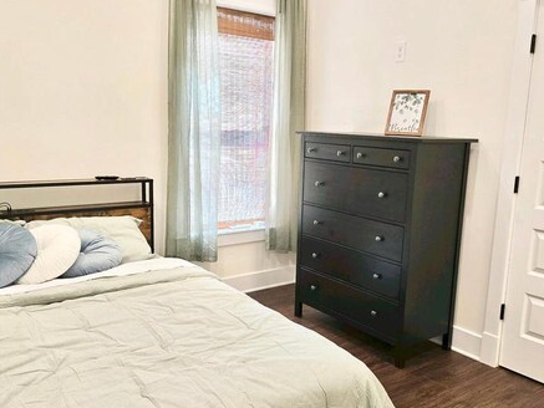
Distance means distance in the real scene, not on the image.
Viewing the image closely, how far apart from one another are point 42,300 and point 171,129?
158 centimetres

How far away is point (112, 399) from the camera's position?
1.51 metres

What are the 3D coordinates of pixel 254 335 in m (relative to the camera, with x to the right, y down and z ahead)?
(-0.06, 0.50, 1.96)

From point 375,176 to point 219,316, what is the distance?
1.31 m

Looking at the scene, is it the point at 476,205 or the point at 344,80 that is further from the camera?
the point at 344,80

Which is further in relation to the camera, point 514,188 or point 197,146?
point 197,146

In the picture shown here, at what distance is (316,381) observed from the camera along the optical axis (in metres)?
1.67

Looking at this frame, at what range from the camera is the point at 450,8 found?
3.07 m

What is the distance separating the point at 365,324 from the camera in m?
3.11

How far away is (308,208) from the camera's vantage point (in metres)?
3.50

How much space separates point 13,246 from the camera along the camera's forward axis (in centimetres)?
253

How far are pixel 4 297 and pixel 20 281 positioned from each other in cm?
22

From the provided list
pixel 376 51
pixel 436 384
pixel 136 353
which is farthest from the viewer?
pixel 376 51

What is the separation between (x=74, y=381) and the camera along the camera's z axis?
5.34 ft

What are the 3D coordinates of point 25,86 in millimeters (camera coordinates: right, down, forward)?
(-1396, -668, 3118)

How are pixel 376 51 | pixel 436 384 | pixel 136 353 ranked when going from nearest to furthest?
1. pixel 136 353
2. pixel 436 384
3. pixel 376 51

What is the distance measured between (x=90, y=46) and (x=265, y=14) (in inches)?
52.6

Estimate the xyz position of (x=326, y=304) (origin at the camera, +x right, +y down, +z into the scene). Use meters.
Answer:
(0.36, 0.66, 3.41)

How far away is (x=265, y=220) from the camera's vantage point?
4.21 m

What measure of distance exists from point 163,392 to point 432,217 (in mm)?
1886

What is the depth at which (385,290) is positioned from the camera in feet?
9.73

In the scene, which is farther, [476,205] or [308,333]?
[476,205]

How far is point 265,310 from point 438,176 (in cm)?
132
